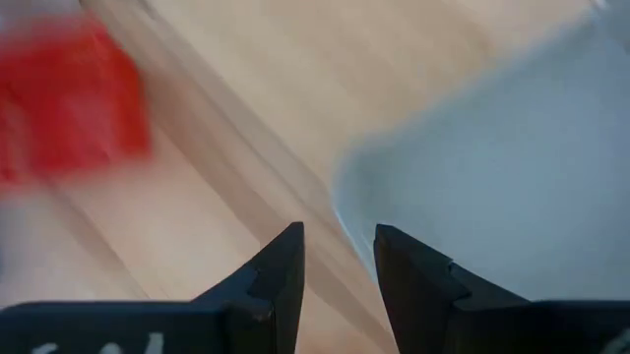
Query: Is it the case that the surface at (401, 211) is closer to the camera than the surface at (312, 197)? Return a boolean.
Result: true
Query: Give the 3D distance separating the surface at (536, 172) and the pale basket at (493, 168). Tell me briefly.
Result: Roughly 1.1in.
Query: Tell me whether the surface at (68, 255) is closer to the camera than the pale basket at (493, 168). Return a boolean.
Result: false
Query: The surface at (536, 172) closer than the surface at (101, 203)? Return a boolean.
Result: true
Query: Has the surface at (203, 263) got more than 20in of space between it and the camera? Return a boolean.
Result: false
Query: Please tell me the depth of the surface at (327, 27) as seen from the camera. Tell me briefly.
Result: 9.4in from the camera.
